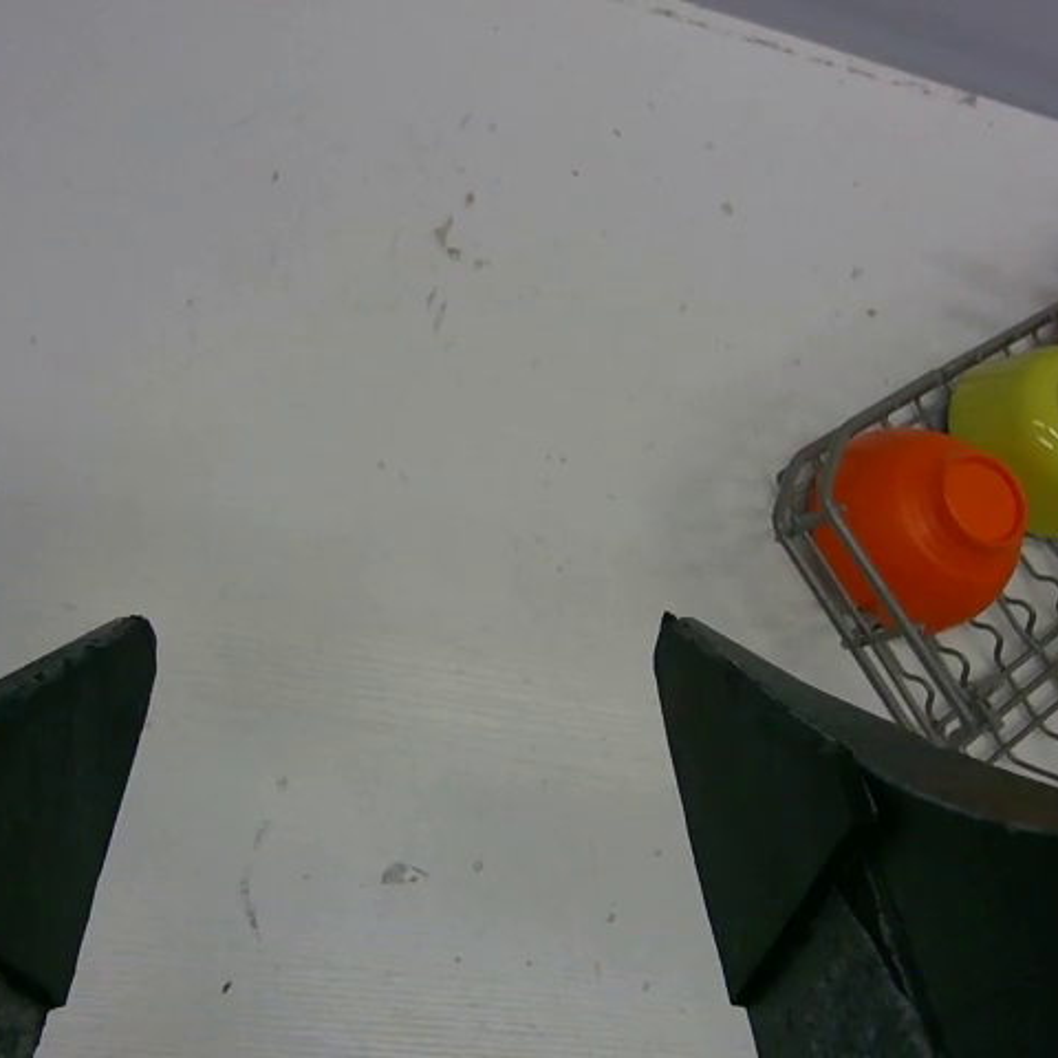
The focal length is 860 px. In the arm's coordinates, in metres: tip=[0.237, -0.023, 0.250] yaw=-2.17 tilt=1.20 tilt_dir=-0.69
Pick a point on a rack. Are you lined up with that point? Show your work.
Rack: at (799, 492)
Going straight down, the gripper lands at: (299, 781)
Gap right in the image ≈ 0.260 m
Gap up in the image ≈ 0.153 m
Image right, in the arm's axes = (cos(yaw), sin(yaw)) = (cos(-2.17), sin(-2.17)) = (-0.564, -0.826)
Image up, in the arm's axes = (-sin(yaw), cos(yaw)) = (0.826, -0.564)
Move = gap right · image right + gap up · image up = 0.260 · (-0.564, -0.826) + 0.153 · (0.826, -0.564) = (-0.020, -0.301) m
New position = tip + move = (0.237, -0.023) + (-0.020, -0.301) = (0.217, -0.324) m
Distance to move = √((-0.020)² + (-0.301)²) = 0.302 m
Lined up (within 0.02 m)? 0.302 ≥ 0.02, so no
